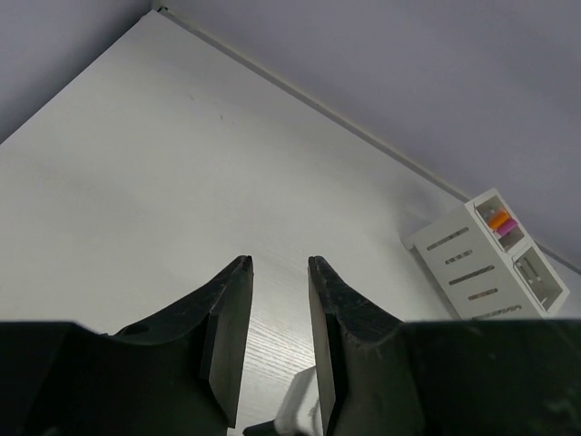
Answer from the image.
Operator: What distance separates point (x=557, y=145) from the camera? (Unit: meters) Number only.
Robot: 0.625
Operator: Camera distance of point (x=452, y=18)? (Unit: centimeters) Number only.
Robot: 51.3
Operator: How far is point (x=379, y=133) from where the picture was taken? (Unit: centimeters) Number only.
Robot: 70.1
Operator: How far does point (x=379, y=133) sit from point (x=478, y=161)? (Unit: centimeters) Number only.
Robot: 20.2
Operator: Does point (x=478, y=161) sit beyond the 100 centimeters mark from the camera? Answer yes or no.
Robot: No.
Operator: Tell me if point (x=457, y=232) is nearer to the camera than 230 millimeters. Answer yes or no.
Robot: No.
